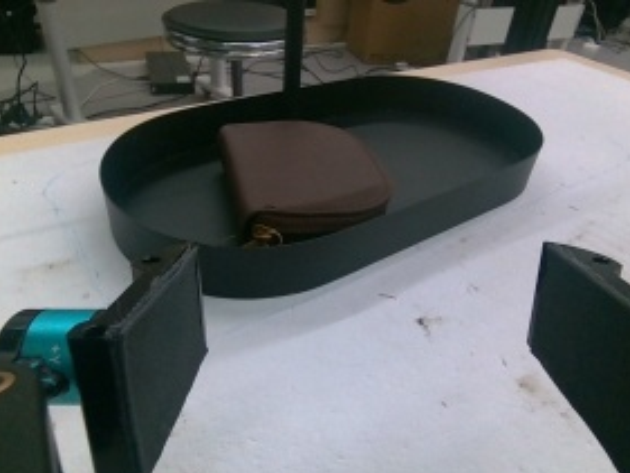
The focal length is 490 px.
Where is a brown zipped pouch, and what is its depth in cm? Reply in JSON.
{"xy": [306, 178], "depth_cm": 25.4}
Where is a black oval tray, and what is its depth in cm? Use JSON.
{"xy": [478, 189], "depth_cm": 28.1}
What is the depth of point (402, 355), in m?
0.208
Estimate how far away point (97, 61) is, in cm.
216.7
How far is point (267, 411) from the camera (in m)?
0.182
